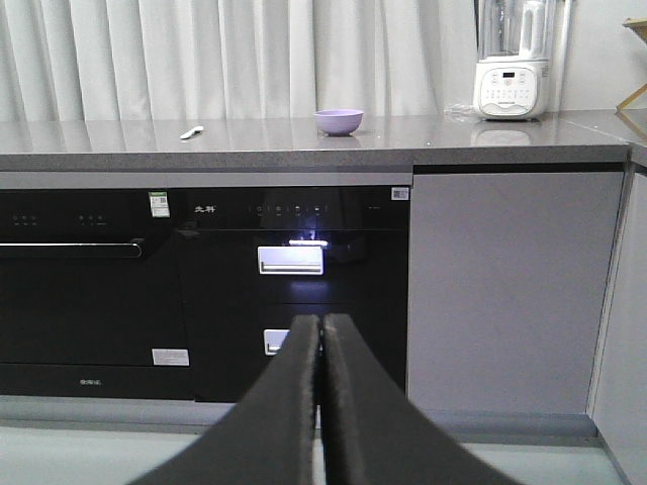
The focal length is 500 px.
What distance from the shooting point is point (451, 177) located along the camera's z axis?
1.082 metres

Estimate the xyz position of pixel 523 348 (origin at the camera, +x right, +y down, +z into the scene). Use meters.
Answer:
(0.491, 0.296, 1.231)

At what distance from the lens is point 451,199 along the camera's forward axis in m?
1.100

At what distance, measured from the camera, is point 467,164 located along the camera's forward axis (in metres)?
1.066

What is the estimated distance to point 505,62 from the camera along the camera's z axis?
54.33 inches

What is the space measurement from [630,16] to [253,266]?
1.323 meters

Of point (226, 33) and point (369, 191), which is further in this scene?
point (226, 33)

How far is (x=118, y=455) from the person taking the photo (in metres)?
1.392

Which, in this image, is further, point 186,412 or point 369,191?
point 186,412

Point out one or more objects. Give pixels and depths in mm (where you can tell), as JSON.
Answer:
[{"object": "lavender bowl", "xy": [340, 120], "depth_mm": 1271}, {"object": "grey countertop", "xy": [302, 136]}, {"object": "white blender", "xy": [512, 62], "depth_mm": 1373}, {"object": "small pale spoon", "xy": [191, 130], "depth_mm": 1417}]

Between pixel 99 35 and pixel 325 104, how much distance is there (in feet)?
2.642

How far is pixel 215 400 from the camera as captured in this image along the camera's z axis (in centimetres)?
141.6

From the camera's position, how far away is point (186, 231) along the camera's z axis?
1.246 meters

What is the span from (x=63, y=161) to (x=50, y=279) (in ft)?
1.075

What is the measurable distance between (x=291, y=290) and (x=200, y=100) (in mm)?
846

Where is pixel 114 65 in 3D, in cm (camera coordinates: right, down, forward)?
(-71.4, -56.1, 174.3)

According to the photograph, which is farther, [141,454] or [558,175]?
[141,454]

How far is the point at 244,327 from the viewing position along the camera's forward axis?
1325mm
